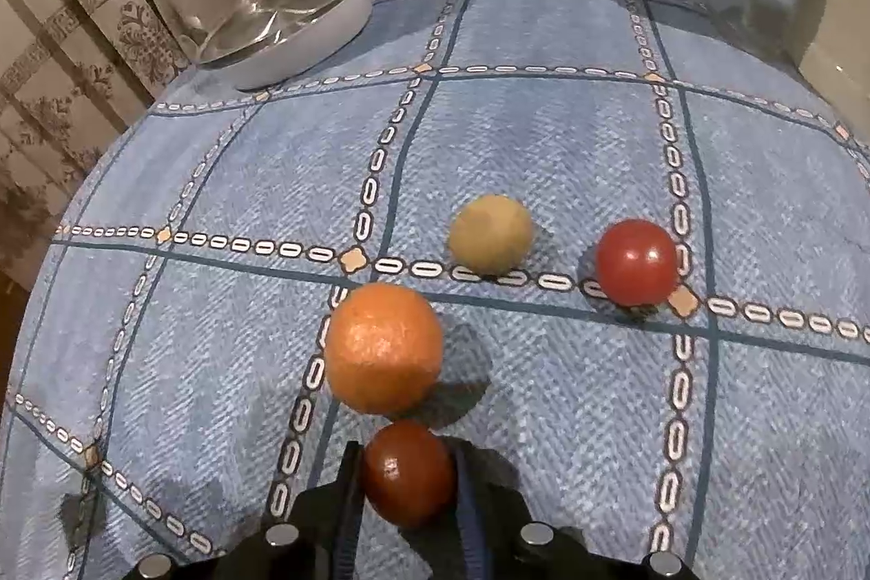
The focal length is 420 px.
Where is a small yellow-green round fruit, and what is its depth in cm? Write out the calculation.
Pixel: (492, 234)
Edge pixels: (456, 215), (528, 254)
Span in pixels = √((528 - 456)² + (254 - 215)²) = 82 px
Physical span ≈ 2.7 cm
Depth = focal length × physical span / span in pixels = 420 × 2.7 / 82 = 13.8 cm
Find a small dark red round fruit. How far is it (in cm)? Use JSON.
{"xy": [408, 471], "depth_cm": 10.9}
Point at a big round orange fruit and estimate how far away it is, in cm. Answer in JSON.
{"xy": [384, 357], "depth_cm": 11.6}
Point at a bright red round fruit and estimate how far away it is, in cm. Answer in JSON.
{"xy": [637, 260], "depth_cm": 11.3}
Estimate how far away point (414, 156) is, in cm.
17.6
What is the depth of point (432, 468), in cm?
10.9
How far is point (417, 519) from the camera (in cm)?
11.2
